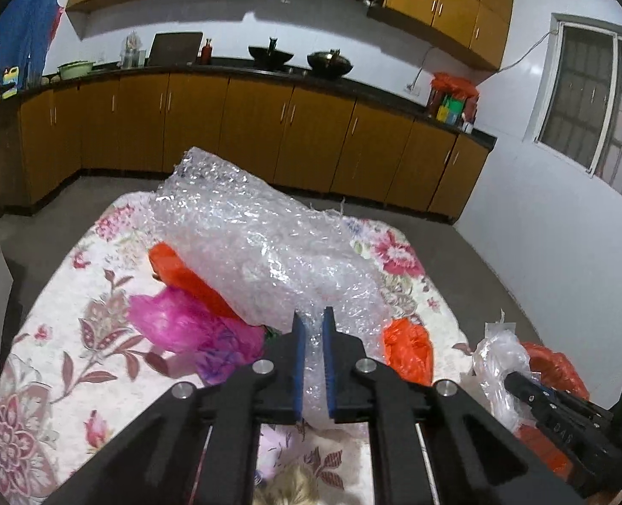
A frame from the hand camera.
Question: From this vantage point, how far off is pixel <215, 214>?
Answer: 12.5 centimeters, roughly.

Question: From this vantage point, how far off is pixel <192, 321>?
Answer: 20.2 centimeters, roughly.

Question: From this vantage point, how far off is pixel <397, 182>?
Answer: 175.7 centimeters, roughly.

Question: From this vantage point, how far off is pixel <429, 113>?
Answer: 185.2 centimeters, roughly.

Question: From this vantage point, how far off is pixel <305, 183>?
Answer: 169.7 centimeters, roughly.

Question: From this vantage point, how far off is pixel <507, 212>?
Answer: 148.2 centimeters, roughly.

